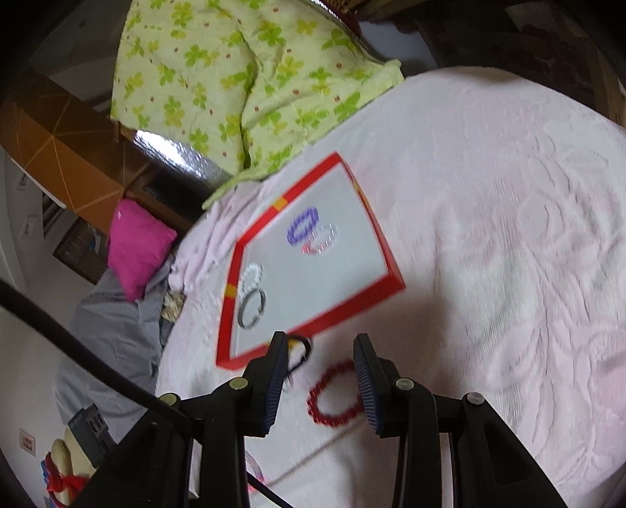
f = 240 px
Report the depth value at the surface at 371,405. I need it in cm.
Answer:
7.5 centimeters
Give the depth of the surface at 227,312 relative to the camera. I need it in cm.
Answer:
36.1 centimeters
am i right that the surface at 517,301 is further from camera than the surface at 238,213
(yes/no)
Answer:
No
